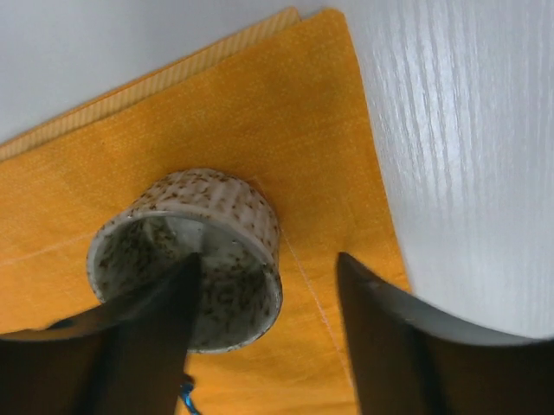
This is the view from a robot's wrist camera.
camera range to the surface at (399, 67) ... 112 mm
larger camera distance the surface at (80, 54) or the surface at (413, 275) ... the surface at (413, 275)
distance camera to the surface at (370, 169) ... 131 mm
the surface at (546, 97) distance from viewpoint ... 113 mm
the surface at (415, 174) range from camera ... 131 mm
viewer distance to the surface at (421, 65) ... 111 mm
